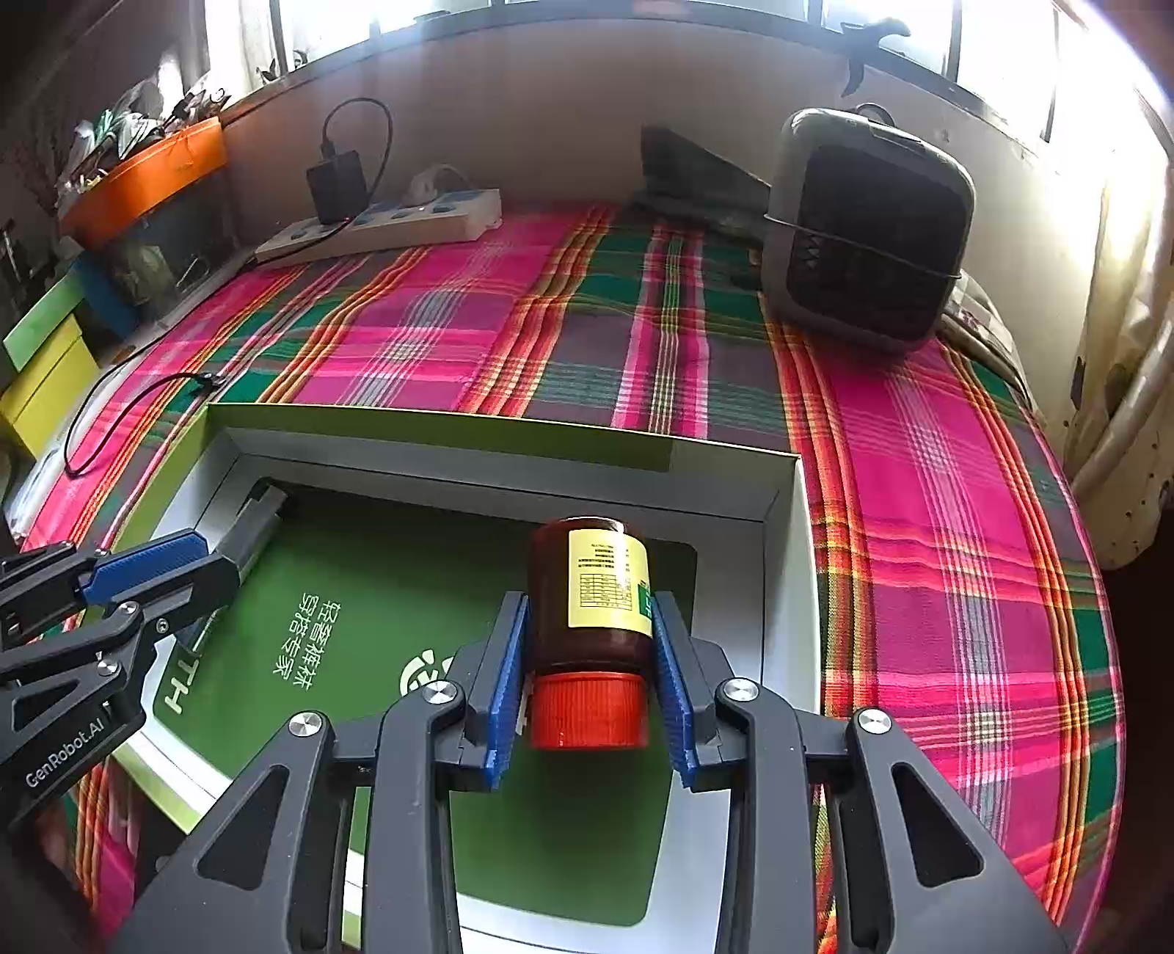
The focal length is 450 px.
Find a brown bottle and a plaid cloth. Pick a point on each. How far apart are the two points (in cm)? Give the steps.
Brown bottle: pixel (588, 641), depth ~ 9.3 cm
Plaid cloth: pixel (963, 610), depth ~ 12.4 cm
Gap across the image ~ 14.6 cm
Depth gap = 12.4 - 9.3 = 3.1 cm
Total distance = sqrt(gap across the image**2 + depth gap**2) = sqrt(14.6**2 + 3.1**2) = 14.9 cm
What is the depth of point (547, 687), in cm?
9.2
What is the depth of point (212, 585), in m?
0.112
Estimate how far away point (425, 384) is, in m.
0.200
